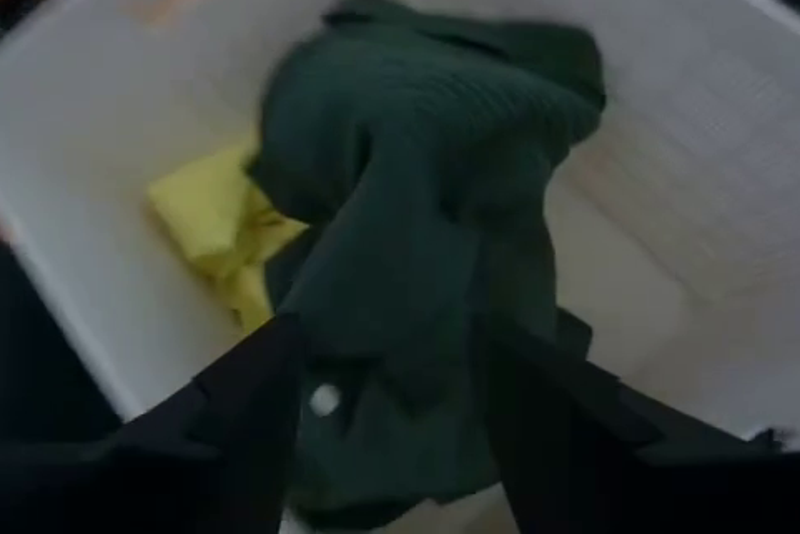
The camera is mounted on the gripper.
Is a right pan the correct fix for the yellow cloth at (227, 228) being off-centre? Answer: no
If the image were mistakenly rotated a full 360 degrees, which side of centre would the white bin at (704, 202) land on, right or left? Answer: right
